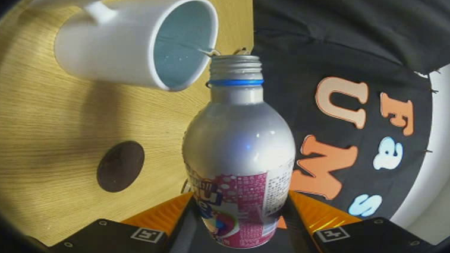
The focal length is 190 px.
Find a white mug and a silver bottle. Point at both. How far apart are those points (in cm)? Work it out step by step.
White mug: pixel (134, 41), depth ≈ 6.7 cm
Silver bottle: pixel (239, 148), depth ≈ 8.7 cm
Gap across the image ≈ 7.1 cm
Depth gap = 8.7 - 6.7 = 2.0 cm
Straight-line distance = sqrt(gap across the image^2 + depth gap^2) = sqrt(7.1^2 + 2.0^2) = 7.4 cm
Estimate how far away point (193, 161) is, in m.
0.10
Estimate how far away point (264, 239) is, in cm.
11.9
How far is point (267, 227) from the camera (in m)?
0.11
